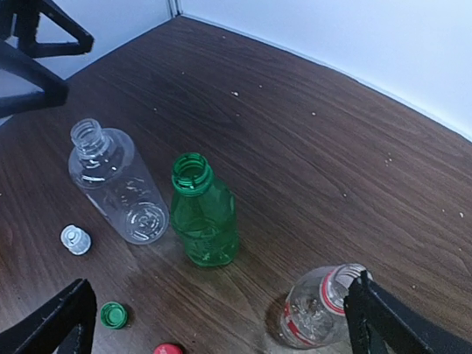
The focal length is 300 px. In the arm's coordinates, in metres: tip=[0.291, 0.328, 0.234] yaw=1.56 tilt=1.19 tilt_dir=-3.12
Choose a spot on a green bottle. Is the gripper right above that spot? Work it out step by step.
Green bottle: pixel (201, 213)
Where the gripper would land: (244, 349)
Error right in the picture ≈ -0.025 m
Error up in the picture ≈ 0.096 m
Picture right, in the arm's axes = (cos(yaw), sin(yaw)) = (cos(1.56), sin(1.56)) = (0.011, 1.000)
Picture up, in the arm's axes = (-sin(yaw), cos(yaw)) = (-1.000, 0.011)
Move = error right * picture right + error up * picture up = -0.025 * (0.011, 1.000) + 0.096 * (-1.000, 0.011) = (-0.096, -0.024) m
New position = tip + move = (0.291, 0.328) + (-0.096, -0.024) = (0.195, 0.304) m
Distance to move = sqrt((-0.096)^2 + (-0.024)^2) = 0.099 m
Lined up (within 0.02 m)? 0.099 >= 0.02, so no
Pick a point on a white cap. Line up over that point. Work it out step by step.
White cap: pixel (75, 239)
Where the gripper would land: (244, 349)
Error right in the picture ≈ -0.198 m
Error up in the picture ≈ 0.117 m
Picture right, in the arm's axes = (cos(yaw), sin(yaw)) = (cos(1.56), sin(1.56)) = (0.011, 1.000)
Picture up, in the arm's axes = (-sin(yaw), cos(yaw)) = (-1.000, 0.011)
Move = error right * picture right + error up * picture up = -0.198 * (0.011, 1.000) + 0.117 * (-1.000, 0.011) = (-0.119, -0.197) m
New position = tip + move = (0.291, 0.328) + (-0.119, -0.197) = (0.172, 0.131) m
Distance to move = sqrt((-0.119)^2 + (-0.197)^2) = 0.230 m
Lined up before moving (within 0.02 m)? 0.230 >= 0.02, so no
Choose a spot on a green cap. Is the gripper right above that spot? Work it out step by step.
Green cap: pixel (112, 312)
Where the gripper would land: (244, 349)
Error right in the picture ≈ -0.144 m
Error up in the picture ≈ 0.036 m
Picture right, in the arm's axes = (cos(yaw), sin(yaw)) = (cos(1.56), sin(1.56)) = (0.011, 1.000)
Picture up, in the arm's axes = (-sin(yaw), cos(yaw)) = (-1.000, 0.011)
Move = error right * picture right + error up * picture up = -0.144 * (0.011, 1.000) + 0.036 * (-1.000, 0.011) = (-0.038, -0.144) m
New position = tip + move = (0.291, 0.328) + (-0.038, -0.144) = (0.253, 0.184) m
Distance to move = sqrt((-0.038)^2 + (-0.144)^2) = 0.149 m
Lined up (within 0.02 m)? 0.149 >= 0.02, so no
